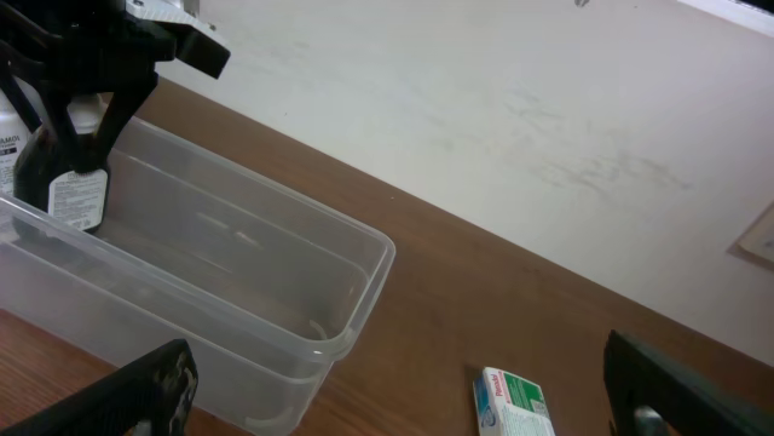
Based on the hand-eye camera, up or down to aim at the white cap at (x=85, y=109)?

Up, in the camera frame.

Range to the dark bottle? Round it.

25 centimetres from the camera.

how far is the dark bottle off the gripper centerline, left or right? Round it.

Should be 21 centimetres to the left.

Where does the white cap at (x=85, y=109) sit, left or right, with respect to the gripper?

Left, that's it.

